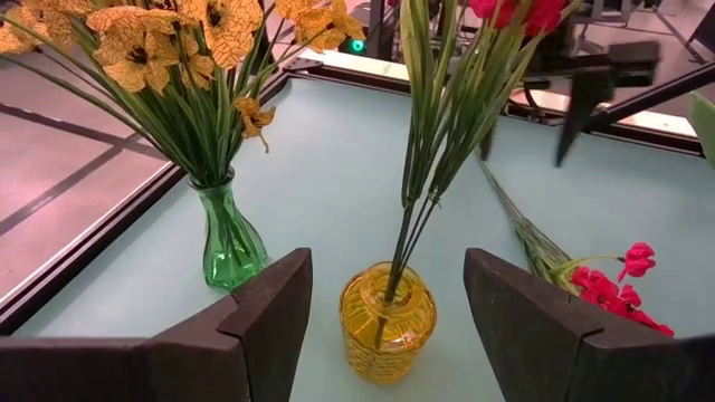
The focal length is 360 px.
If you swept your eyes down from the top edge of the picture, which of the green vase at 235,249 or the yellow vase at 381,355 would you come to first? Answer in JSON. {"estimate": "the green vase"}
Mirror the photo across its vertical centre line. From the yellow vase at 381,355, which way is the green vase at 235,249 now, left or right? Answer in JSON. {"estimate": "right"}
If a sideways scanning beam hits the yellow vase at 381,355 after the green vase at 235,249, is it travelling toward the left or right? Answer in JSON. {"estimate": "right"}
